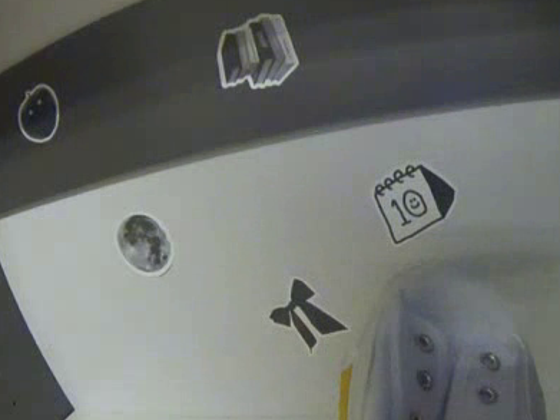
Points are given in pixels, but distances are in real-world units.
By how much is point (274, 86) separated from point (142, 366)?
0.238 metres

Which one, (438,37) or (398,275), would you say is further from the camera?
(398,275)

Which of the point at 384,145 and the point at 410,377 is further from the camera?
the point at 384,145

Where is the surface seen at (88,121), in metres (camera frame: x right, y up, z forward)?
(-0.127, 0.068, 0.277)

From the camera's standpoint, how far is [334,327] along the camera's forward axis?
0.856 ft

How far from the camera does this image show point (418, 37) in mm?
213

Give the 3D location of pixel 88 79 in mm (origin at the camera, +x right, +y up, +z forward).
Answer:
(-129, 98, 271)

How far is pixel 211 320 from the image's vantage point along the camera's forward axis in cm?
28.4

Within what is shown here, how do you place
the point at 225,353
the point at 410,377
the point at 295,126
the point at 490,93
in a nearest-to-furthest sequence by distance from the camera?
the point at 410,377 → the point at 490,93 → the point at 295,126 → the point at 225,353

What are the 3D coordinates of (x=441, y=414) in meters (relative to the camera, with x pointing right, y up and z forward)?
(0.053, -0.079, 0.133)

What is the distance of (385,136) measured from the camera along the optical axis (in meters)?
0.229

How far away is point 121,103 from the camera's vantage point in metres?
0.268

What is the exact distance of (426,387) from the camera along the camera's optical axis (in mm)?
138

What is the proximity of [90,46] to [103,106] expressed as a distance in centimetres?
4.9

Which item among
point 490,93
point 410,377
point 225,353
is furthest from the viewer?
point 225,353

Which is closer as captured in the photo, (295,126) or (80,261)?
(295,126)

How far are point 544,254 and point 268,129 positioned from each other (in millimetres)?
170

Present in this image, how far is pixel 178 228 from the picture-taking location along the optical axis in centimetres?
27.5

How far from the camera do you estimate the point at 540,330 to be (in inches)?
8.87

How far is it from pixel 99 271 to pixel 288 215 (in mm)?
148

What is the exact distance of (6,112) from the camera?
29.6 cm

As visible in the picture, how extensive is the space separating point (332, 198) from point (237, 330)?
0.376ft

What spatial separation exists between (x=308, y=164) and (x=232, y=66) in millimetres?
76
